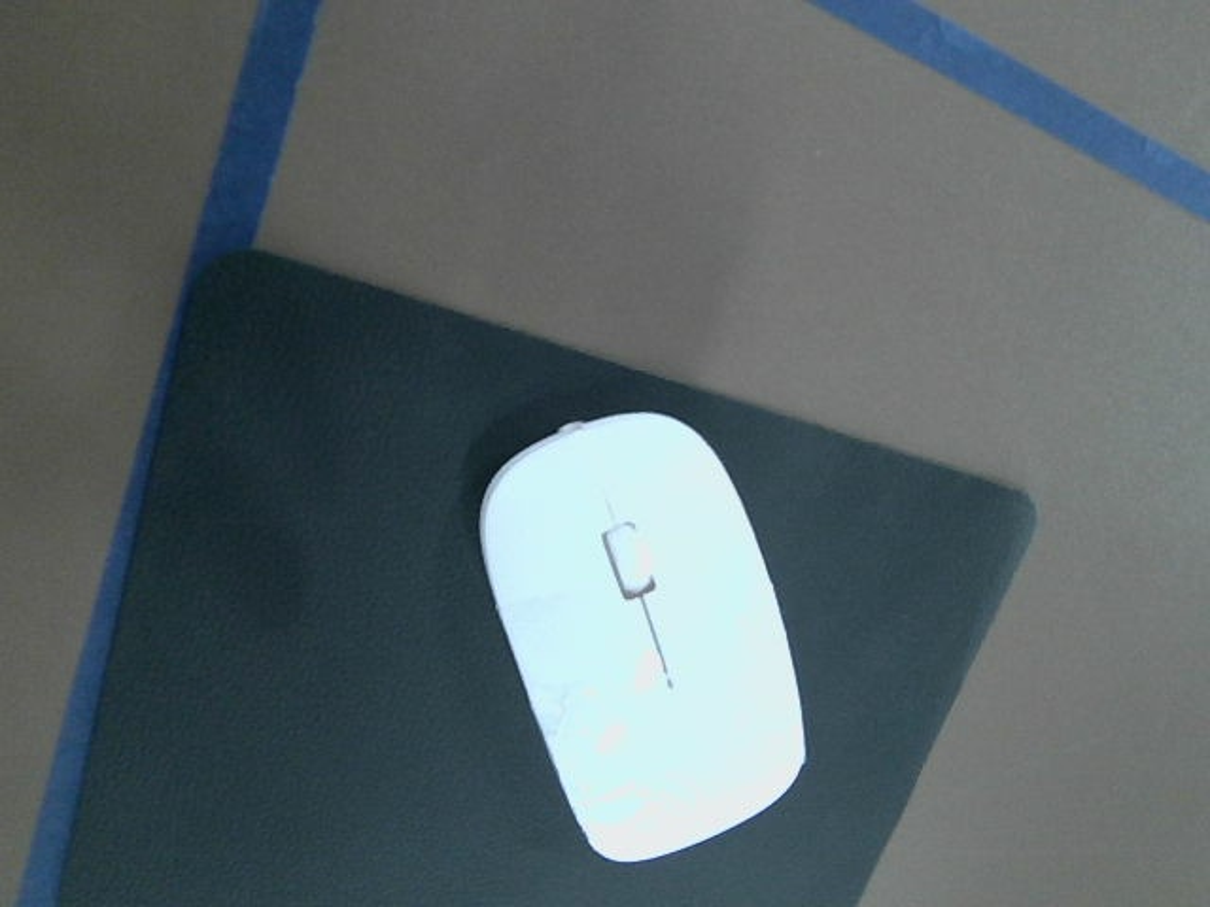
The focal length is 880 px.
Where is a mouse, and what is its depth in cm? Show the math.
Position in the image: (628, 575)
Endpoints: (520, 673), (772, 586)
Span in the image = sqrt((772 - 520)^2 + (673 - 586)^2) = 267 px
Physical span ≈ 6.2 cm
Distance from the camera = focal length * physical span / span in the image = 880 * 6.2 / 267 = 20.4 cm
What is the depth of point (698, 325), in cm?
19.7
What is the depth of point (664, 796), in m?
0.22
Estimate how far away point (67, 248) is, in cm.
16.2
